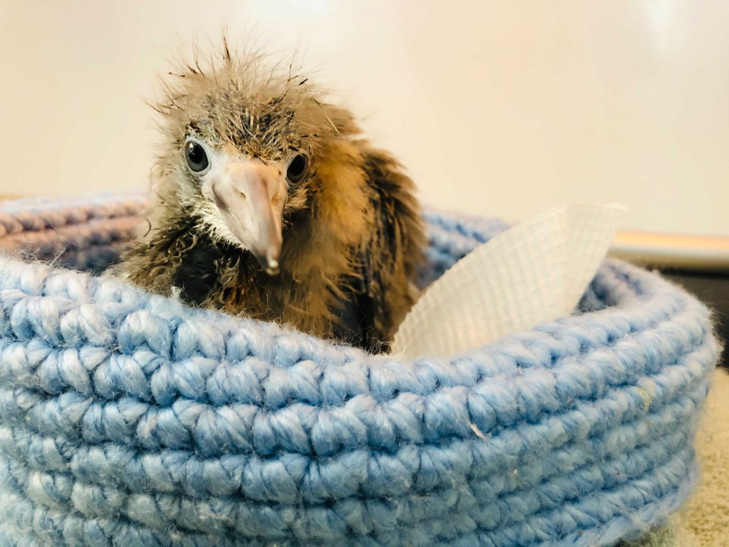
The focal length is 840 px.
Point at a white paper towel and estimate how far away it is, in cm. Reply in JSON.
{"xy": [511, 281], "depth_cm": 29.3}
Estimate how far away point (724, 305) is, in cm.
42.0
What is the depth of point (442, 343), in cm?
30.4
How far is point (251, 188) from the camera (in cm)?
24.6
